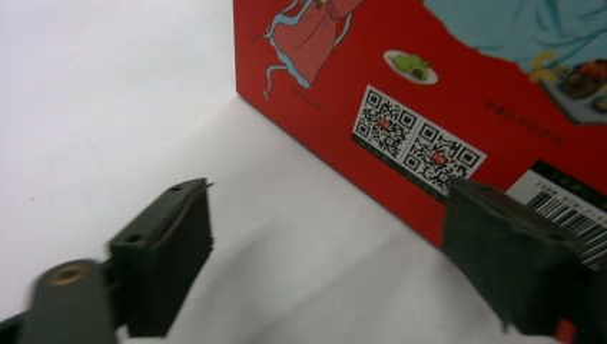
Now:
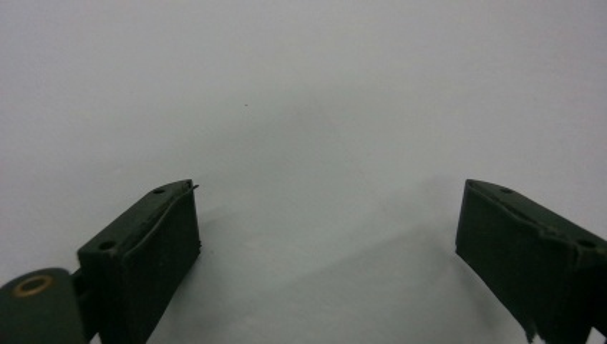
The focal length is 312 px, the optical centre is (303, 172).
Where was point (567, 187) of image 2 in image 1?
[352, 207]
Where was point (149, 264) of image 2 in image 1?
on the gripper
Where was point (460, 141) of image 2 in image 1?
[252, 180]
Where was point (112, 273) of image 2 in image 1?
on the gripper
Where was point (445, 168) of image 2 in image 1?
[231, 212]
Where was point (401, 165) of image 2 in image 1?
hidden
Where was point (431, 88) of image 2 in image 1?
[233, 131]
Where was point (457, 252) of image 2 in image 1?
on the gripper
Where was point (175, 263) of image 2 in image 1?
on the gripper
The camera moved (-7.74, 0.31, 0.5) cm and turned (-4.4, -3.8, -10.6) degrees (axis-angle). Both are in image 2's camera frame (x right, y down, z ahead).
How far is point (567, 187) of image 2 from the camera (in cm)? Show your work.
Match in image 1: (352, 207)
Lens distortion: small
With the camera's turn undone = (352, 207) rotated by (4.4, 3.8, 10.6) degrees = (368, 194)
Parallax in x = 368 - 567 = -199 px
Pixels from centre = 368 - 303 = 65 px
Depth = (focal length × move right - pixels from centre × move ahead) / parallax = (312 × (-7.74) - 65 × 0.5) / (-199) = (-2414.88 - 32.5) / (-199) = -2447.38 / (-199) = 12.3 cm
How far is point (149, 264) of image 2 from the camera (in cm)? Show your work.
Match in image 1: it moves with the camera, so can't triangulate
Depth by eye ≈ 6.3 cm
